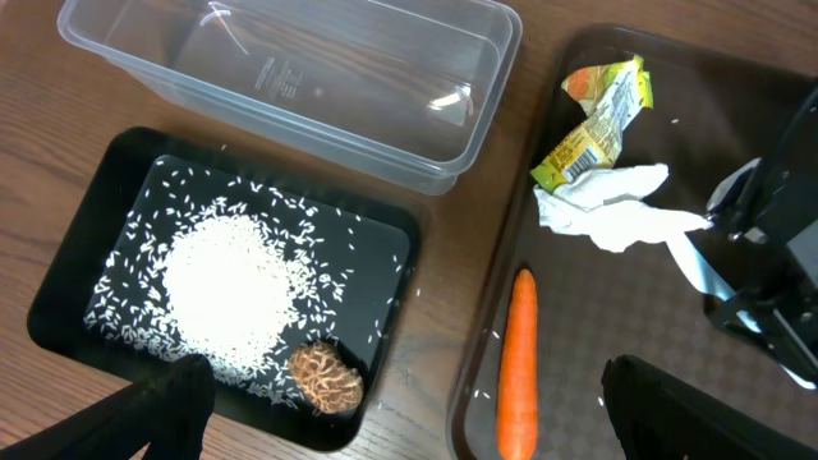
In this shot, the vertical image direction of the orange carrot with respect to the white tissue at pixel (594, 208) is down.
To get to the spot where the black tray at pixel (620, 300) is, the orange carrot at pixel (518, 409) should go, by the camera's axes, 9.5 cm to the right, 7.3 cm up and 3.9 cm forward.
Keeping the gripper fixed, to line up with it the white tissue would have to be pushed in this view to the left.
